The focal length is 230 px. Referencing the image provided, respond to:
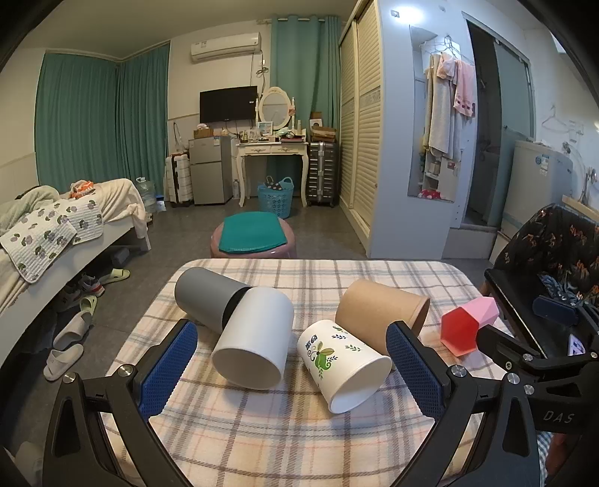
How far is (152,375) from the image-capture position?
0.205ft

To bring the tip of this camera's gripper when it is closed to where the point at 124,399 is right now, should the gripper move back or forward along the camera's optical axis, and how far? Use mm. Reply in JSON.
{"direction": "back", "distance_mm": 84}

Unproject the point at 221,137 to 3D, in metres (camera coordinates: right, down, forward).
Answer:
(-0.783, -1.346, 2.267)

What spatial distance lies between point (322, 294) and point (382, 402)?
19.7 cm

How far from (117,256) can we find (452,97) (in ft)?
8.24

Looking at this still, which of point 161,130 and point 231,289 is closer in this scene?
point 231,289

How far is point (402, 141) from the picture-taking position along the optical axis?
1.11 m

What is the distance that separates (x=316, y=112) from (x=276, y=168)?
0.84 meters

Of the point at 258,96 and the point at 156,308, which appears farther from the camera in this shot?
the point at 258,96

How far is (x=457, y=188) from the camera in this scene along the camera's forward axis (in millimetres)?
1231

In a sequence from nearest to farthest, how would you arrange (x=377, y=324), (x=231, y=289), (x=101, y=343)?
(x=377, y=324)
(x=231, y=289)
(x=101, y=343)

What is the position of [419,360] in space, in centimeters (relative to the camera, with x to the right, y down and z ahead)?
(4.9, 4.0, 7.2)

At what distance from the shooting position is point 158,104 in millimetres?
2294

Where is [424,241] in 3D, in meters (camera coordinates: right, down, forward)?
(0.932, -0.111, 1.418)

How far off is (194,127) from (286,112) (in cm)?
121.2

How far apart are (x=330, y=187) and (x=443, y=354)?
7.677 ft

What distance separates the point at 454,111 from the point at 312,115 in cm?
179.1

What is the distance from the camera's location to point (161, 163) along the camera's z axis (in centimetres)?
272.4

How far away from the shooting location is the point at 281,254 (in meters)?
0.60

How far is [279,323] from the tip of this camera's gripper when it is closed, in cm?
10.6

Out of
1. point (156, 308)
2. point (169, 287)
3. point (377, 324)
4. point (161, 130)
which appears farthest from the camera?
point (161, 130)

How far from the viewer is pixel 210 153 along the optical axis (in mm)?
2301

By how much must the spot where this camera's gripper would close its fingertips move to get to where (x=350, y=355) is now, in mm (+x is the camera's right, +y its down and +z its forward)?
(51, 49, 50)

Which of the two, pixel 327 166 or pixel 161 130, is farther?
pixel 161 130

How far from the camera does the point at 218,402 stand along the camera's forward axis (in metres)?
0.20

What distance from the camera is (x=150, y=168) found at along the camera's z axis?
2.75m

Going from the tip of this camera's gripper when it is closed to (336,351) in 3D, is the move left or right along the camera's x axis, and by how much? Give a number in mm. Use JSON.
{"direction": "right", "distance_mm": 40}
